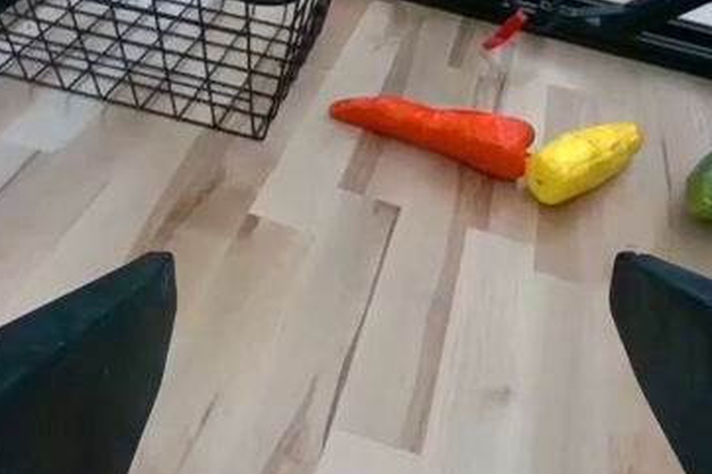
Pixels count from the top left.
To place a cup beside the yellow corn cob on the side away from the orange carrot, should it go left or right of the yellow corn cob in the image? right
A speaker who always confuses left and right asks for 'the left one' of the orange carrot and the yellow corn cob in this picture. Which do they actually want, the orange carrot or the yellow corn cob? the yellow corn cob
